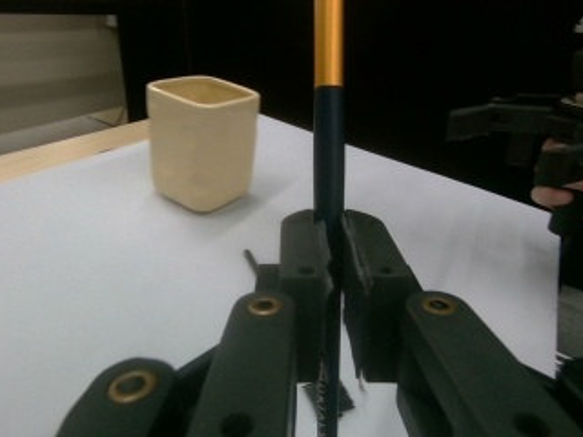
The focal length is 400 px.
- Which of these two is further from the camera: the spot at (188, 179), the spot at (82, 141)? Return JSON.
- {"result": "spot at (82, 141)"}
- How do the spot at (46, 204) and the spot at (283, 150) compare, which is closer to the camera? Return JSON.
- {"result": "spot at (46, 204)"}
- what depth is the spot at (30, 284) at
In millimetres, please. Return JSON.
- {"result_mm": 280}
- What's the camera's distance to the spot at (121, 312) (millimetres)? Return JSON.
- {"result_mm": 271}
